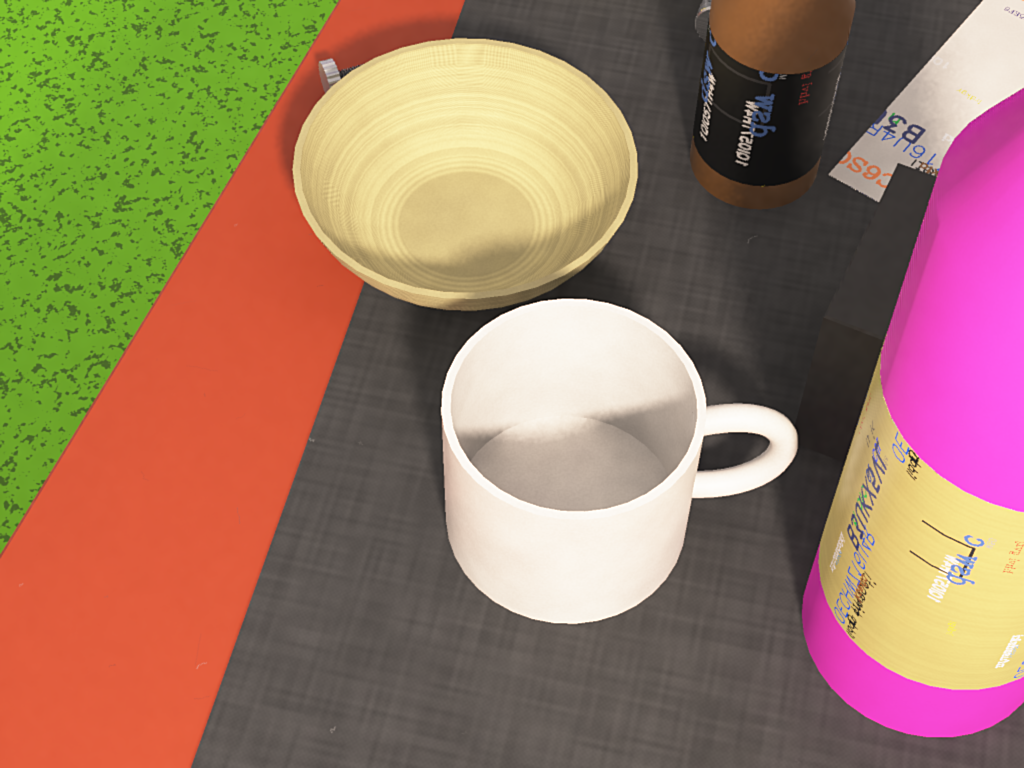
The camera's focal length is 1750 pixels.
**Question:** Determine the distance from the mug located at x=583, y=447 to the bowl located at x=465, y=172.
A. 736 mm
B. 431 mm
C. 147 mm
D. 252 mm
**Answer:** C.

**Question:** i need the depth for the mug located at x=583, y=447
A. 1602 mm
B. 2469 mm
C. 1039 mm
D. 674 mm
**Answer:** D.

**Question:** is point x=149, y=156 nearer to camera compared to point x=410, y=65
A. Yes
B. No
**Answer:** B.

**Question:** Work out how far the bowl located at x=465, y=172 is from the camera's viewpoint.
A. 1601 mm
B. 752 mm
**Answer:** B.

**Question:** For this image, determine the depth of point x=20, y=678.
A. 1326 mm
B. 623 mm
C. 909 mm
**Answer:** B.

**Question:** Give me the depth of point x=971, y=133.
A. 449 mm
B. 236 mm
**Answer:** A.

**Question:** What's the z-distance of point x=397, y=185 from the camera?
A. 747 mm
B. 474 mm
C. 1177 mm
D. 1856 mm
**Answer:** A.

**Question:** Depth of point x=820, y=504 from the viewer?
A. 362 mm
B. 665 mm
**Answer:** B.

